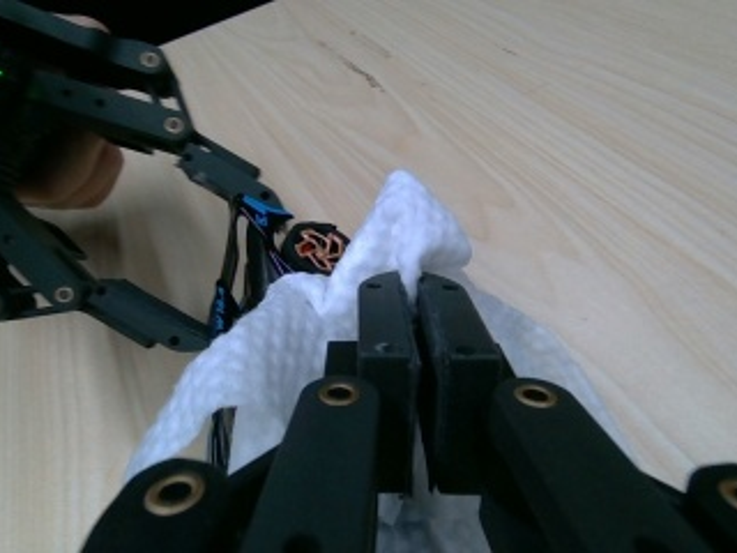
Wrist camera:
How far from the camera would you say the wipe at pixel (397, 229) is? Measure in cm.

9.4 centimetres

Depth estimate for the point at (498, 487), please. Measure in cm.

6.7 centimetres

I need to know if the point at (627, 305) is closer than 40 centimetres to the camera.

yes

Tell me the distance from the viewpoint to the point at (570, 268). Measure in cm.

19.4 centimetres

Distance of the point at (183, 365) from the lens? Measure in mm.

195 millimetres

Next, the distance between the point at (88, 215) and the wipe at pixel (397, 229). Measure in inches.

9.5 inches

